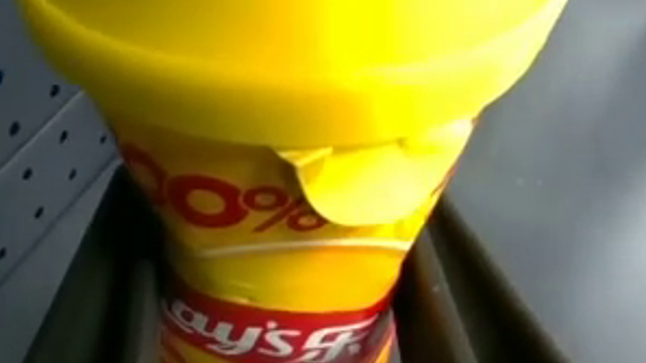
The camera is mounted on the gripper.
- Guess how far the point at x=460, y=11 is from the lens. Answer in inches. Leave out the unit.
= 2.8
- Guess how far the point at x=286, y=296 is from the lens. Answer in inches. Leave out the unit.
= 3.7
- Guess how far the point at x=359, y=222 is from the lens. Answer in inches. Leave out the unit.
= 3.2
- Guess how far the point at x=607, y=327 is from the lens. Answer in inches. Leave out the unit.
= 11.6
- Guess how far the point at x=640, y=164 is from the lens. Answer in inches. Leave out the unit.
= 14.2
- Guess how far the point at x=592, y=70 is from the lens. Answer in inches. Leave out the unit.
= 16.0
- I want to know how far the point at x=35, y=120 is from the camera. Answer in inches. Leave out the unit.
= 10.9
